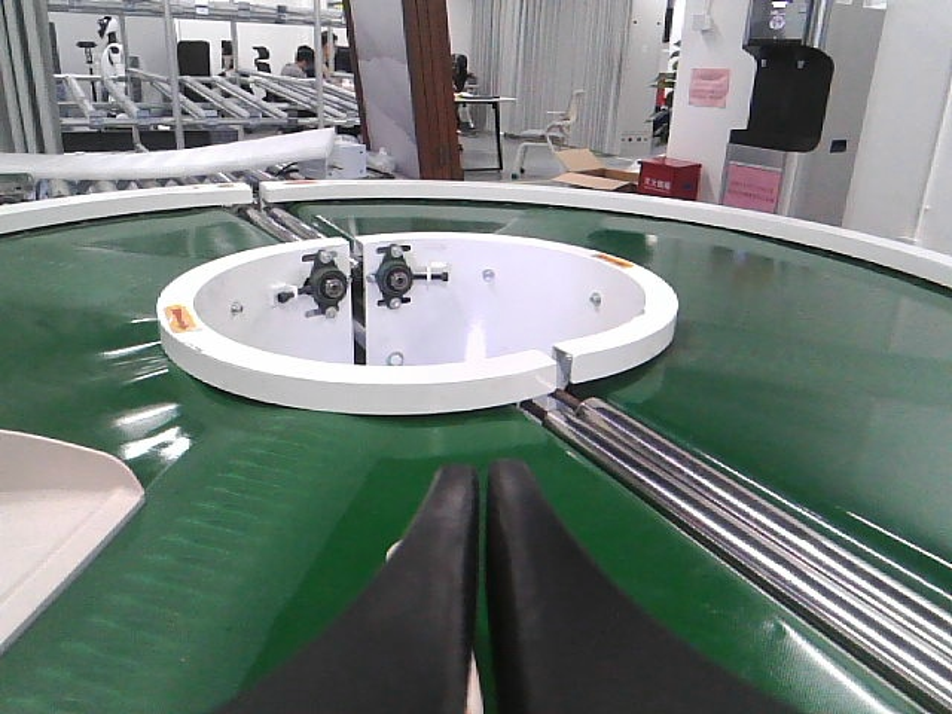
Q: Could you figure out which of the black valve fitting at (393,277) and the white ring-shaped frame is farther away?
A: The black valve fitting
